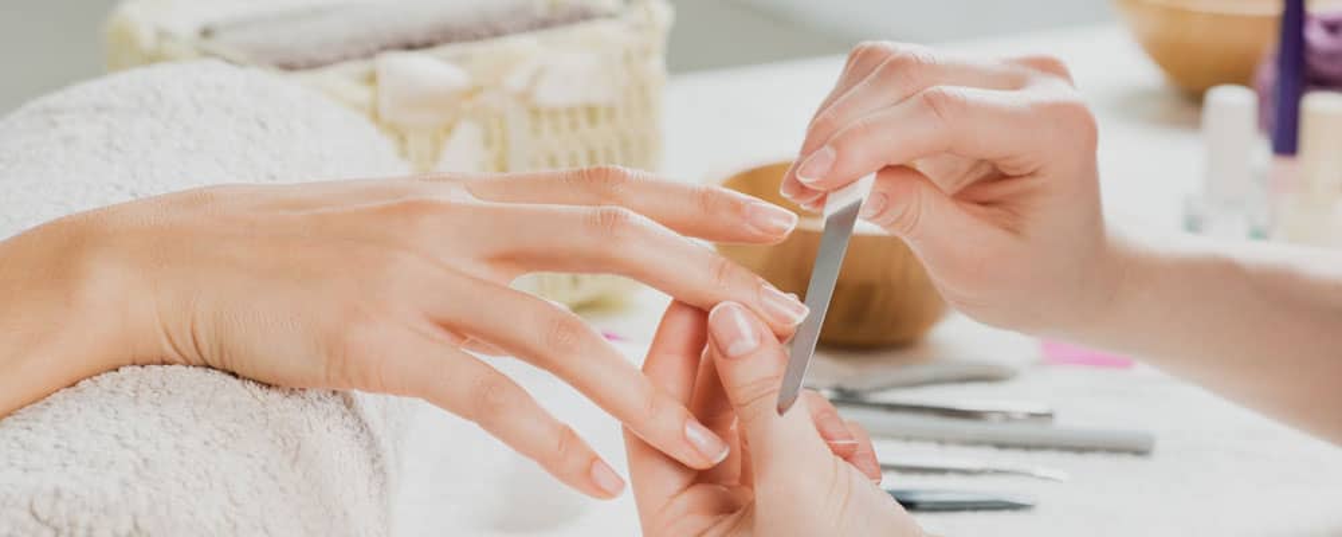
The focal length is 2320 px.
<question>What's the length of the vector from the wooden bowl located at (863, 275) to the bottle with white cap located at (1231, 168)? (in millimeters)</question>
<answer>My estimate is 222 millimeters.</answer>
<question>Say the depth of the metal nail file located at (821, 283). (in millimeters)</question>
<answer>Approximately 657 millimeters.</answer>
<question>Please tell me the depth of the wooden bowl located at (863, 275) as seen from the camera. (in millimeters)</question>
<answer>Around 836 millimeters.</answer>
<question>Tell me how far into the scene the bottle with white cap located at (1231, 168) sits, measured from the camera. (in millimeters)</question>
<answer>The camera is 977 millimeters from the bottle with white cap located at (1231, 168).</answer>
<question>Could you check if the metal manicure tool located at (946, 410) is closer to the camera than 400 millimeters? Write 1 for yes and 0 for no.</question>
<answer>0</answer>
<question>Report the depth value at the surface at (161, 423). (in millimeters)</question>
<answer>Its depth is about 583 millimeters.</answer>
